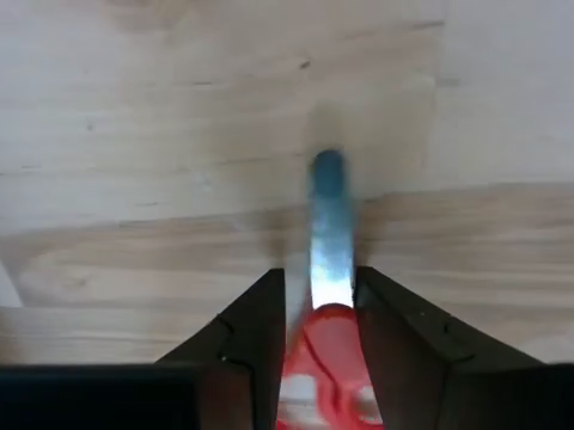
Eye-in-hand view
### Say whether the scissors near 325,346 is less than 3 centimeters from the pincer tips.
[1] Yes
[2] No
[1]

